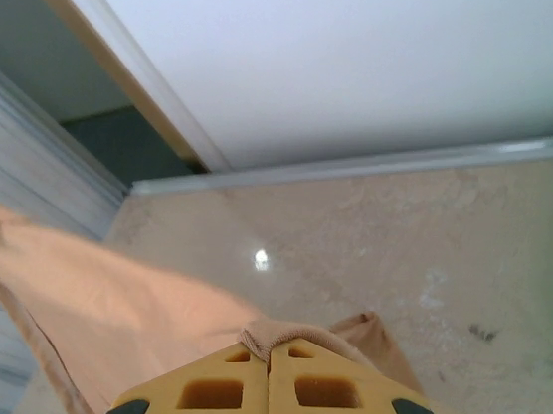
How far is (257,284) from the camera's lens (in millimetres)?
661

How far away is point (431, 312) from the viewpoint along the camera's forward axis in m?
0.52

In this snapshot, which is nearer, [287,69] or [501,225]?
[501,225]

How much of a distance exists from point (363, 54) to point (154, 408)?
2.092 feet

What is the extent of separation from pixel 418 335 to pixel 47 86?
137.64 inches

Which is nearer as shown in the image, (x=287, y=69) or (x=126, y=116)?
(x=287, y=69)

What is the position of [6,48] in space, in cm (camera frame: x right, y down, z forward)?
(-200.2, -118.0, 285.4)

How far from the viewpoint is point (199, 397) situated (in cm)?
7.3

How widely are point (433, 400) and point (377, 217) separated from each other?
0.28 metres

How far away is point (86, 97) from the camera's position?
3.13 m

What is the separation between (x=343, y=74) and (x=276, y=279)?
14.13 inches

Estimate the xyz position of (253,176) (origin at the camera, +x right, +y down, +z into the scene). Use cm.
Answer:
(-5.0, -6.5, 82.8)

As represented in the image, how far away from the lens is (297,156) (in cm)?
85.6

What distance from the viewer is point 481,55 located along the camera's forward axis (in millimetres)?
571

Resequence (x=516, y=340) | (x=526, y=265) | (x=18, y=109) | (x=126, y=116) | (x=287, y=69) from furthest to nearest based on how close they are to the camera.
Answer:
(x=126, y=116) > (x=18, y=109) > (x=287, y=69) > (x=526, y=265) > (x=516, y=340)

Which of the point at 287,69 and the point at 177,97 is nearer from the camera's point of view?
the point at 287,69

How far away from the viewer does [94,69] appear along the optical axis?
2857mm

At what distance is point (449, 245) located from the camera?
1.843 ft

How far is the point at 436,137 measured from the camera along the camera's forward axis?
71.6cm

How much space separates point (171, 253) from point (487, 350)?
57.3cm

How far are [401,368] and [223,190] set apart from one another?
0.51 metres

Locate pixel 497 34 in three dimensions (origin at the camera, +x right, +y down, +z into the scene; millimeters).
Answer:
(303, -237, 543)

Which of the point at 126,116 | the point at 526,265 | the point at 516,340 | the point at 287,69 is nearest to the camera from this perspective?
the point at 516,340
